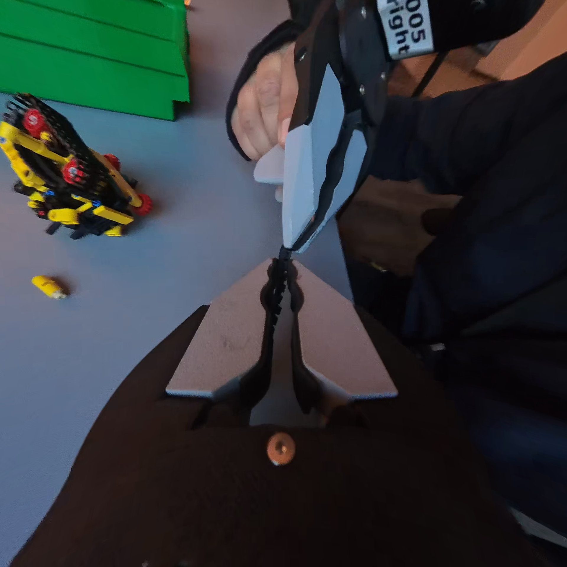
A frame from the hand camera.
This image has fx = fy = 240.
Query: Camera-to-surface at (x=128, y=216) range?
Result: 17.3 centimetres
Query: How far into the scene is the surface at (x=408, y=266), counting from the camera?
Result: 141.5 centimetres
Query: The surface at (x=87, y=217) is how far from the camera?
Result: 16.0 centimetres
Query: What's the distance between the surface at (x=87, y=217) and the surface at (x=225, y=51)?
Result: 46.0 centimetres
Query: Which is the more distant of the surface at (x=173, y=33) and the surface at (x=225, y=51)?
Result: the surface at (x=225, y=51)
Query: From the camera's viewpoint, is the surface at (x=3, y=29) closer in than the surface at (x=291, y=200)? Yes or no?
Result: no
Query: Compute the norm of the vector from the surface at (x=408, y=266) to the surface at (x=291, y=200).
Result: 148.1 centimetres
